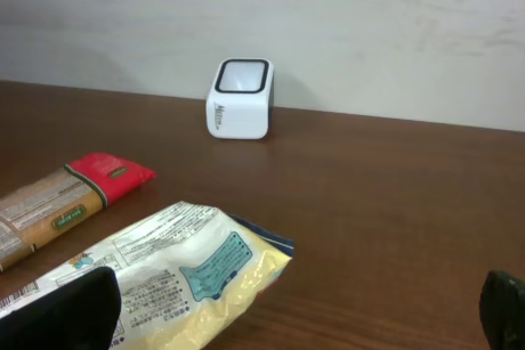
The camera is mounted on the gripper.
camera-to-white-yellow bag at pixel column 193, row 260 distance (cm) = 30
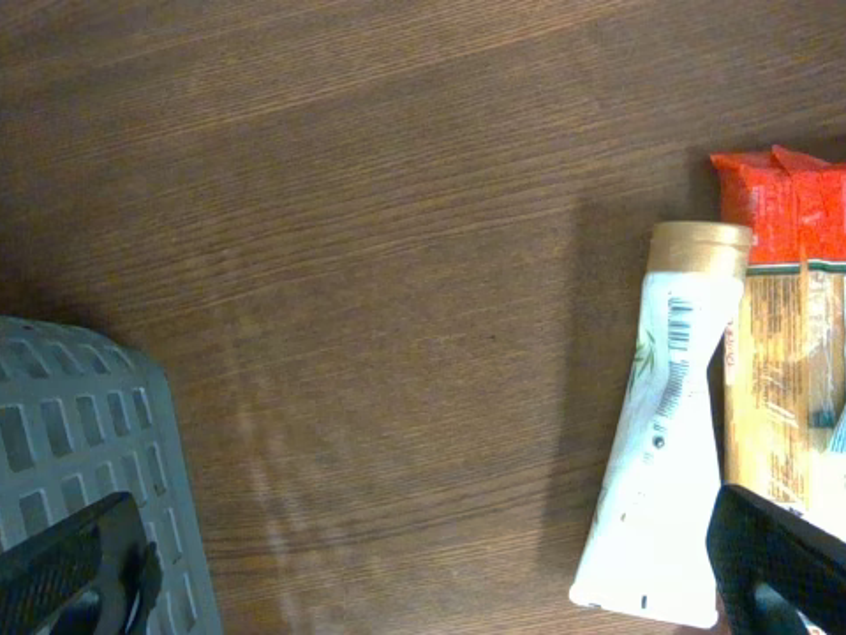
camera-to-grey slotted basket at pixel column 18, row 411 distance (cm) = 22
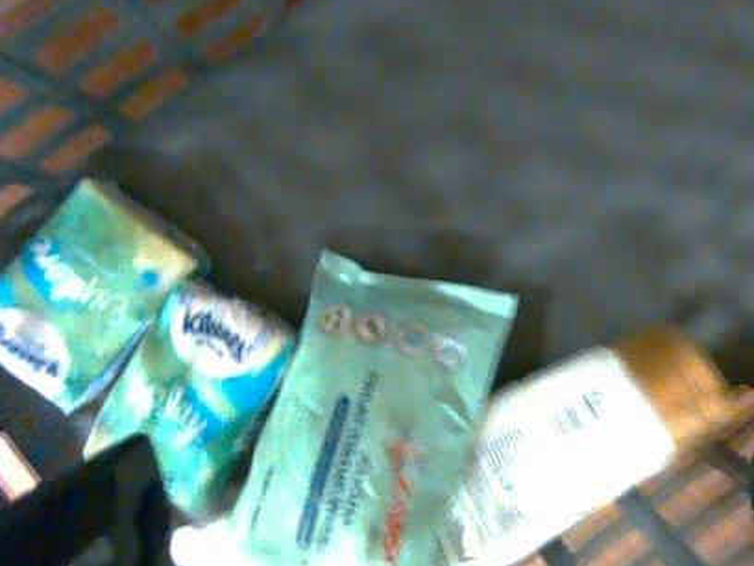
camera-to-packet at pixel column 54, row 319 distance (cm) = 22
